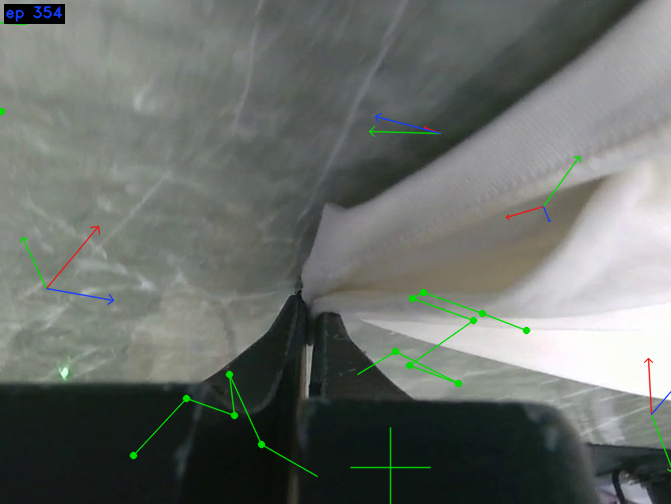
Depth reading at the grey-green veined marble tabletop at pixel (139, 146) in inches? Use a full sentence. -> The camera's distance to the grey-green veined marble tabletop at pixel (139, 146) comes out to 3.9 in.
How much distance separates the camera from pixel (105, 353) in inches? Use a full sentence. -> Pixel (105, 353) has a depth from the camera of 7.1 in.
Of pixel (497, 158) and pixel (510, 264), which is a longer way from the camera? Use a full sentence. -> Between pixel (497, 158) and pixel (510, 264), the greater distance from the camera belongs to pixel (510, 264).
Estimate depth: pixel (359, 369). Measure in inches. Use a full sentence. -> The image puts pixel (359, 369) at a depth of 3.4 in.
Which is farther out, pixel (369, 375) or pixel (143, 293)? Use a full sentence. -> Checking pixel (369, 375) against pixel (143, 293), the farther from the camera turns out to be pixel (143, 293).
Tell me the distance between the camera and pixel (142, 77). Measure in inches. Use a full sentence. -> Pixel (142, 77) appears at a camera distance of 3.4 in.
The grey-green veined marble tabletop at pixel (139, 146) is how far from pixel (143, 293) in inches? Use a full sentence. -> Taking depth into account, pixel (143, 293) and the grey-green veined marble tabletop at pixel (139, 146) are 2.5 in apart.
